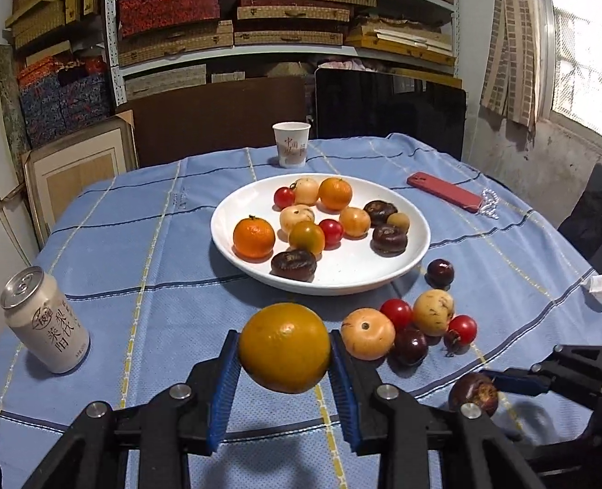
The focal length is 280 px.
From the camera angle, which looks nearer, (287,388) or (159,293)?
(287,388)

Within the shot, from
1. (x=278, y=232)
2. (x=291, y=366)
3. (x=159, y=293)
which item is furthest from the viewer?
(x=278, y=232)

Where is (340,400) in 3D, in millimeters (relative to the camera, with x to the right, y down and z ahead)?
(14, 53, 86)

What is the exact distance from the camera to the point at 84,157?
0.972 meters

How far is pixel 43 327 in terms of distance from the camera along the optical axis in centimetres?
14.7

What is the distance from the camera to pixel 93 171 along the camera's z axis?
1.009 m

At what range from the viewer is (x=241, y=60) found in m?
1.149

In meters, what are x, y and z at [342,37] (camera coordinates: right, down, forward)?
(0.226, -1.047, 1.135)

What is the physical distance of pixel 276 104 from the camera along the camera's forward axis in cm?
122.6

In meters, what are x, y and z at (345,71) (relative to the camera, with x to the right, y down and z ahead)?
(0.219, -0.817, 1.143)

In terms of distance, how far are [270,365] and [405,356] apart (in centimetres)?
14.2

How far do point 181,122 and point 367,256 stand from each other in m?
1.167

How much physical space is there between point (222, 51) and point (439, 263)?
127.8 centimetres

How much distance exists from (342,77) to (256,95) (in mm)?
409

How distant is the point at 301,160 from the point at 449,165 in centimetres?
35.2

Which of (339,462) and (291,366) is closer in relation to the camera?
(291,366)

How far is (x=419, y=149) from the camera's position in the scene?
25.50 inches

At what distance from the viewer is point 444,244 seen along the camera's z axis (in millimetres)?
347

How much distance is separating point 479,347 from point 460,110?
5.641 feet

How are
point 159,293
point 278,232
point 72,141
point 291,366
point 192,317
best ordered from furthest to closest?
point 72,141
point 278,232
point 159,293
point 192,317
point 291,366

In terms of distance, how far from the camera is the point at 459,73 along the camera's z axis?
1.399 m

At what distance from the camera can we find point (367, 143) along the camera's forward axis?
2.270ft

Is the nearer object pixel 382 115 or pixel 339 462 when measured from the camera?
pixel 339 462
